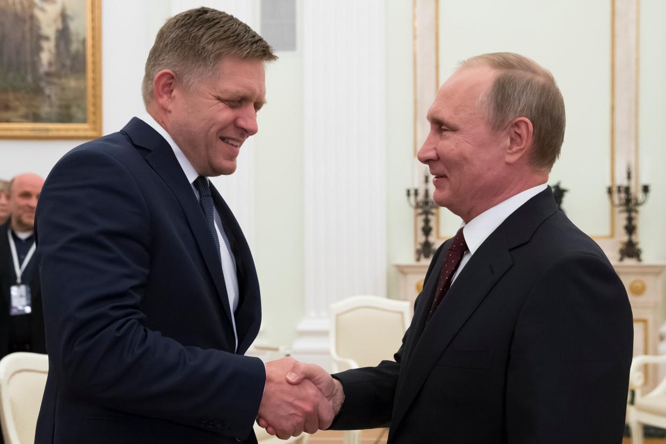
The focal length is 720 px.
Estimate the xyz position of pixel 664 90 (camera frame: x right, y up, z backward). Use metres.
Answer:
(3.21, 1.27, -6.95)

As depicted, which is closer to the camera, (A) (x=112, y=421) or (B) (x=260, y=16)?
(A) (x=112, y=421)

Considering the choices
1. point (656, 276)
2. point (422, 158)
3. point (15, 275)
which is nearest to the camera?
point (422, 158)

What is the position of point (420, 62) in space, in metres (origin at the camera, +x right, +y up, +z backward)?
(0.87, 1.59, -7.15)

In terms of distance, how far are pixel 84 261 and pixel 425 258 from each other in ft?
18.1

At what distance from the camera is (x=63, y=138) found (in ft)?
23.6

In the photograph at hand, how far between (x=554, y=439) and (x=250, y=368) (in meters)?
0.72

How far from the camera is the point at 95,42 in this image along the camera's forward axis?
7199mm

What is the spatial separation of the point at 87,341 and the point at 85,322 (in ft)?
0.15

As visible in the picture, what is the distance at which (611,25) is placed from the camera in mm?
7023

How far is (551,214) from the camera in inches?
71.7

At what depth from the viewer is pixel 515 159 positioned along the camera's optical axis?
1.86 metres

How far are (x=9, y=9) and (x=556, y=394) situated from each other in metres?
7.23

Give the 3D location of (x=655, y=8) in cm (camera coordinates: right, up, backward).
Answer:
(312, 207, -695)

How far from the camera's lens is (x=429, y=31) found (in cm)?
717

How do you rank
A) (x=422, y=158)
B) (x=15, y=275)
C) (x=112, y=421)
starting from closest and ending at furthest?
(x=112, y=421) → (x=422, y=158) → (x=15, y=275)

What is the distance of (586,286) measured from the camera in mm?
1552

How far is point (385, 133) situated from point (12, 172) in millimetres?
3762

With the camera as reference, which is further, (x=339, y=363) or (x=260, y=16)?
(x=260, y=16)

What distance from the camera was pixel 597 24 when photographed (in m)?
7.05

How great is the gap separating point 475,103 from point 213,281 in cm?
83

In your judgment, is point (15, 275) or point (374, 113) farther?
point (374, 113)

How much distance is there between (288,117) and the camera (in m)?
7.27
